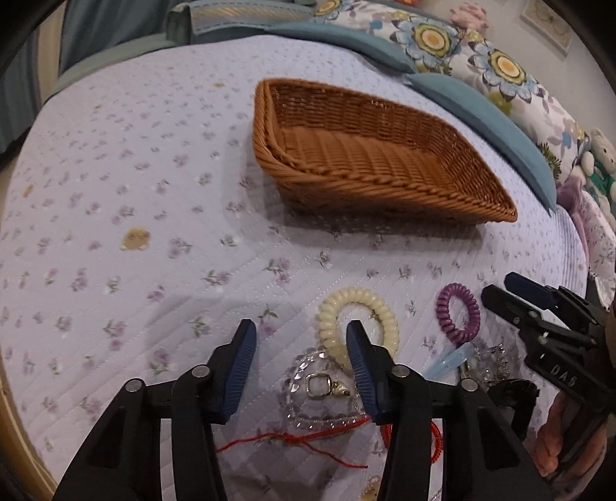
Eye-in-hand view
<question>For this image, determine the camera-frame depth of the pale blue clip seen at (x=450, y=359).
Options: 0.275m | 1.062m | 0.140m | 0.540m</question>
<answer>0.140m</answer>
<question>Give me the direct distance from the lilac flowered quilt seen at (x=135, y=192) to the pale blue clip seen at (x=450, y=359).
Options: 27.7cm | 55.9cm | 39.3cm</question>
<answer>27.7cm</answer>
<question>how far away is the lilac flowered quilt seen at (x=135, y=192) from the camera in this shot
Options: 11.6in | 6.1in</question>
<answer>6.1in</answer>
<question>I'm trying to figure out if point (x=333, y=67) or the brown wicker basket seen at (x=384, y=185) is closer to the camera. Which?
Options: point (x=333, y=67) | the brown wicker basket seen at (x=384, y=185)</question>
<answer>the brown wicker basket seen at (x=384, y=185)</answer>
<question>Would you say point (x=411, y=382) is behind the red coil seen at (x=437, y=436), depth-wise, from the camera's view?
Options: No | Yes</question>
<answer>No</answer>
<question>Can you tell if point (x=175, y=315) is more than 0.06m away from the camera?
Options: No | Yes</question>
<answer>Yes</answer>
